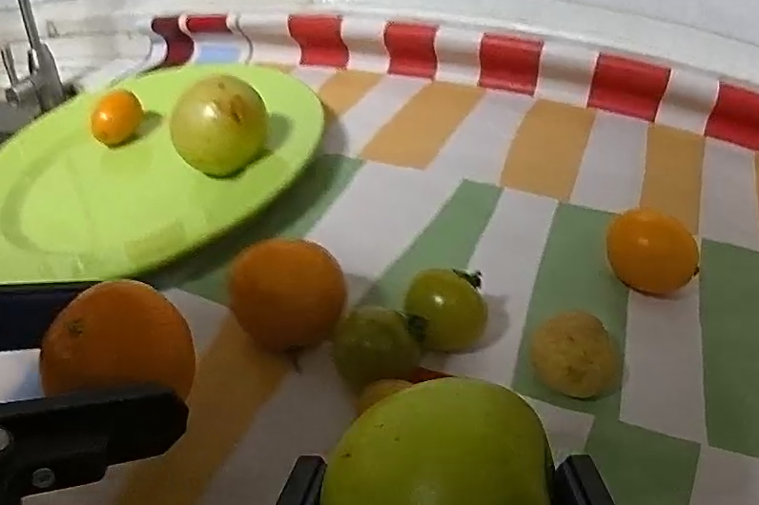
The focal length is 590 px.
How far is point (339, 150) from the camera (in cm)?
30.1
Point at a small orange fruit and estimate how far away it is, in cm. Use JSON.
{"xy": [654, 255], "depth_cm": 21.4}
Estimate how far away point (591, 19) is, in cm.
32.5
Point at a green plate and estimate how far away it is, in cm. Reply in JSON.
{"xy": [61, 204], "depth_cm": 26.5}
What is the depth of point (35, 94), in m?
0.376
